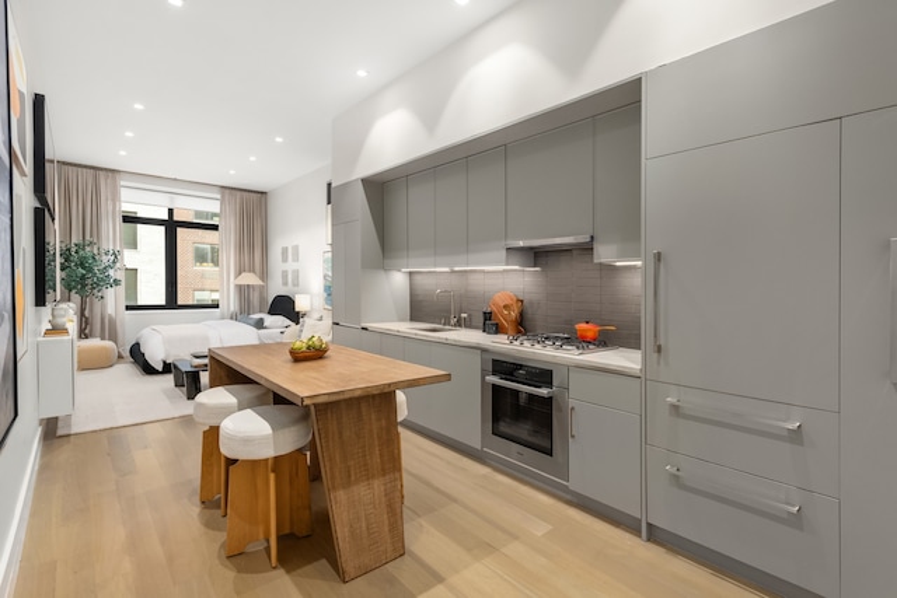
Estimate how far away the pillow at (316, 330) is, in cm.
538.7
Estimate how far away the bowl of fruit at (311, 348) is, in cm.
248.0
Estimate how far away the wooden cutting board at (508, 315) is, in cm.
356.1
